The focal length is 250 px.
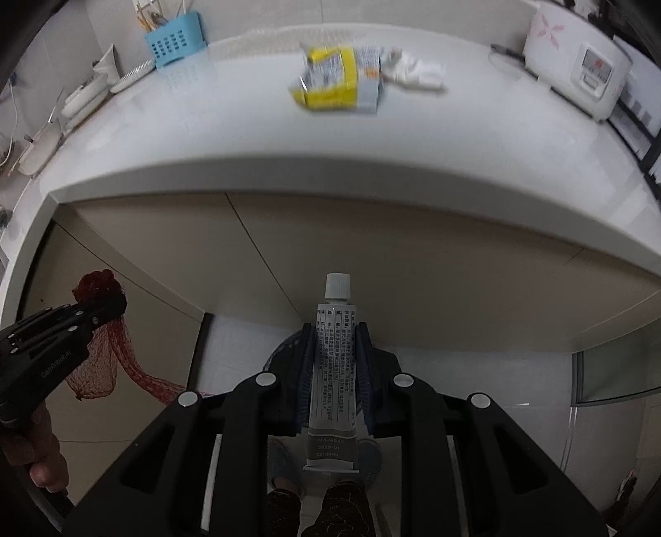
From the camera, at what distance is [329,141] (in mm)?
155

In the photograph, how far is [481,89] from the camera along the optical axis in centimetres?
20.5

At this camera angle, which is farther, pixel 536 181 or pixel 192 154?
pixel 192 154

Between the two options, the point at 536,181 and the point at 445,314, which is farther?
the point at 445,314

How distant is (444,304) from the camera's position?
38.8 cm

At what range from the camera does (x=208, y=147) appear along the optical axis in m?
0.165

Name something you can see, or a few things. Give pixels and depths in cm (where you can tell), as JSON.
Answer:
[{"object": "white cap", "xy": [337, 286], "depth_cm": 13.2}, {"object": "white rice cooker", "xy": [578, 62]}, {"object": "yellow wrapper", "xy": [334, 78], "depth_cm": 16.9}, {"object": "blue utensil holder", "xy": [176, 39]}]

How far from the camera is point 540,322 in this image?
0.415m

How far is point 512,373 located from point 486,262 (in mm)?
896

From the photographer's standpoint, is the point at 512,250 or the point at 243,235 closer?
the point at 512,250

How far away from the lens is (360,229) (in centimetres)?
24.4

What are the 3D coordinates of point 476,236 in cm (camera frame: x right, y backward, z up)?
(13.2, -21.2, 3.2)

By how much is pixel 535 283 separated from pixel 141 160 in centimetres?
47.9

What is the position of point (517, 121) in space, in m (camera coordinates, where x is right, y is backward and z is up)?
(0.182, -0.175, 0.149)

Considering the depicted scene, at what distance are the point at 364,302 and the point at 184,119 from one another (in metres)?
0.381

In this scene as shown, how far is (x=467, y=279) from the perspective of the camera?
0.295 meters

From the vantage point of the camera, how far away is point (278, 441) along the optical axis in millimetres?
760

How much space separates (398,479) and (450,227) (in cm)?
94.7
